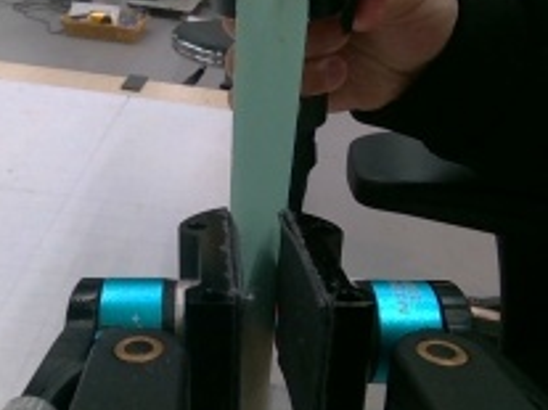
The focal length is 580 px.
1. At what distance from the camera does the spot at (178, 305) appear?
7.7 centimetres.
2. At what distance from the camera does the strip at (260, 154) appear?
9.9 centimetres.
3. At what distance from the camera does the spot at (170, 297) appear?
7.8 centimetres.
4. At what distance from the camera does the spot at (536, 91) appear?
28.8 centimetres.
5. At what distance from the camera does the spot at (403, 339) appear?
7.6 centimetres.
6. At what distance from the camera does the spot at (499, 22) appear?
27.6 centimetres.
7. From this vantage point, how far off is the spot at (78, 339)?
7.2 centimetres.
